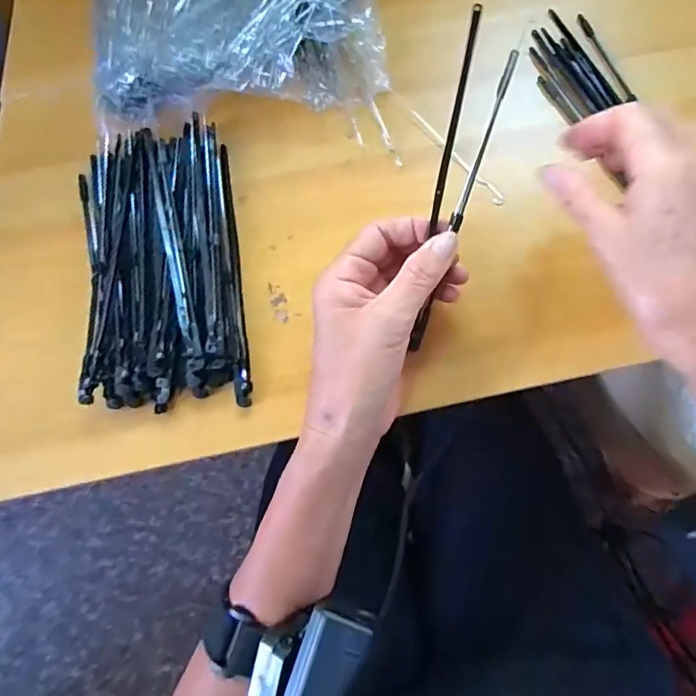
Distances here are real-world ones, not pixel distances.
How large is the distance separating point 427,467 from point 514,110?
310mm

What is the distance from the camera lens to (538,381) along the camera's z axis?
298 millimetres

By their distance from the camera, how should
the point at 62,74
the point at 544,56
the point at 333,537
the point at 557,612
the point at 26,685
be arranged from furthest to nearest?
the point at 26,685
the point at 62,74
the point at 557,612
the point at 544,56
the point at 333,537

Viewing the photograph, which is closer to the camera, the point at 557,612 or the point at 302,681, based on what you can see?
the point at 302,681

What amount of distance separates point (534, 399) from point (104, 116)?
0.411 metres

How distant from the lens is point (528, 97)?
0.324 meters

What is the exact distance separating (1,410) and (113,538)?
570 mm

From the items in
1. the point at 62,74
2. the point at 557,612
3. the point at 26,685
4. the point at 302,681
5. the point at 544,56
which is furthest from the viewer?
the point at 26,685

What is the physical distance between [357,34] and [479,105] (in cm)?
11.2

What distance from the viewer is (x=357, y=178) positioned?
0.342 metres

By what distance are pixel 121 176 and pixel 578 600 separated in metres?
0.456

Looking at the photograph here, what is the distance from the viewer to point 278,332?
0.328m

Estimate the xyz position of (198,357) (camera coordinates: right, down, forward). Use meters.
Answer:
(-0.086, 0.002, 0.316)

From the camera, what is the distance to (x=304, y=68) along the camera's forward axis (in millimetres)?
341

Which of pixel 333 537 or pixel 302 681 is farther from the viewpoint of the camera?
pixel 333 537

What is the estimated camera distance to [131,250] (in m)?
0.348

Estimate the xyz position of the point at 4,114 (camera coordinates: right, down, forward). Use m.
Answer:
(-0.262, -0.185, 0.404)

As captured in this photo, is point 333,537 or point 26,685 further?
point 26,685

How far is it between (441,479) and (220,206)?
0.291 m

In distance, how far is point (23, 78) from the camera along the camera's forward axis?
1.338ft

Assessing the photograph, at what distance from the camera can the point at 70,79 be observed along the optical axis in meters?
0.420

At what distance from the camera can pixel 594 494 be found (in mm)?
400

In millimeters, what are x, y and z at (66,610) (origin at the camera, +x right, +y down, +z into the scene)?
(-390, 362, 857)
